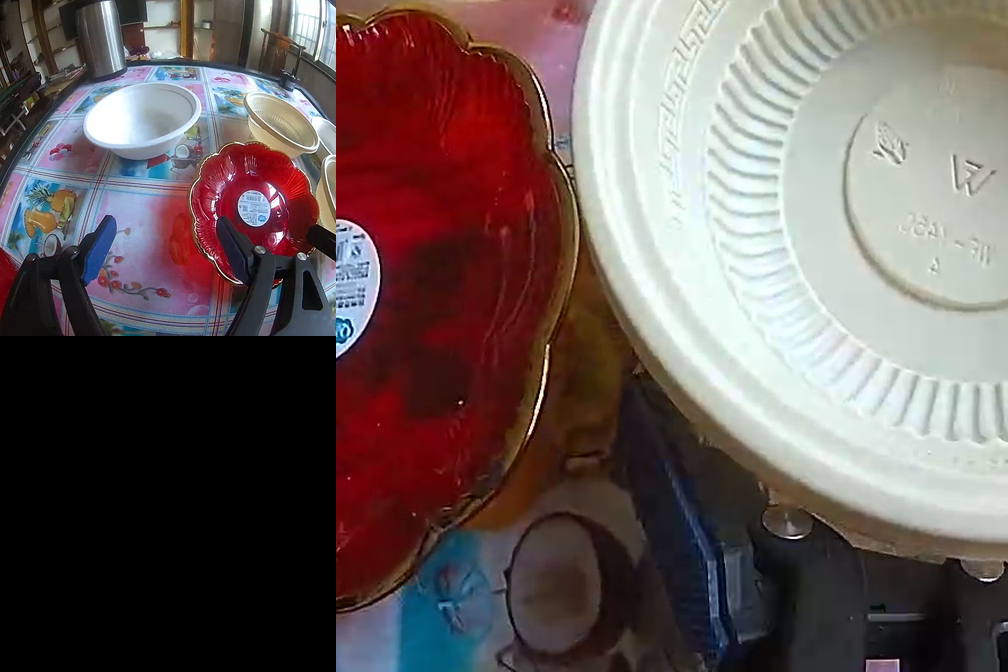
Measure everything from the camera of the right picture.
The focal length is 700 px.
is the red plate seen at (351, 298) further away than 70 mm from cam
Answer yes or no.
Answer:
yes
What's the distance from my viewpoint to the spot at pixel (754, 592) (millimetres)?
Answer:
79
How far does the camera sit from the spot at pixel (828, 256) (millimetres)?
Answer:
146
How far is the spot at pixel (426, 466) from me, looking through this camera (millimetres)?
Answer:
149
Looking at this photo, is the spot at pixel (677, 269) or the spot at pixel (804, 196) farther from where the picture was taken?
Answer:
spot at pixel (804, 196)
